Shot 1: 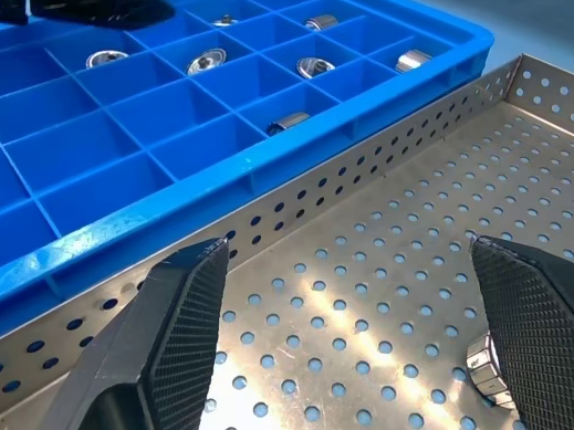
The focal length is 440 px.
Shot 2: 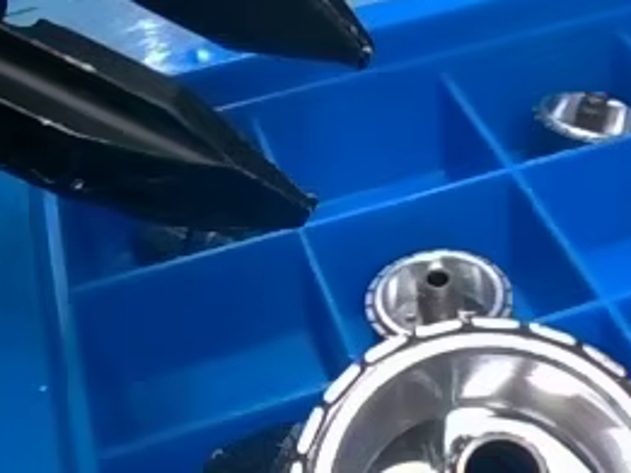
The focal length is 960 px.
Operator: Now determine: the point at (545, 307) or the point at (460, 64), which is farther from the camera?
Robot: point at (460, 64)
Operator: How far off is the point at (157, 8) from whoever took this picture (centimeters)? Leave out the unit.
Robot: 20.6
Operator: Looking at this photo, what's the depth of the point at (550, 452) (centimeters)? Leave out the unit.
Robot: 8.9
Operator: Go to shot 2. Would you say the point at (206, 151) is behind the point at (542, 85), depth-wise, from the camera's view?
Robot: no
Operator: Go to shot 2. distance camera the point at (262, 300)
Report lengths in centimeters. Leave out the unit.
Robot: 22.8
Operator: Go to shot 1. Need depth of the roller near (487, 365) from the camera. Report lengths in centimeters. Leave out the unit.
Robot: 19.2
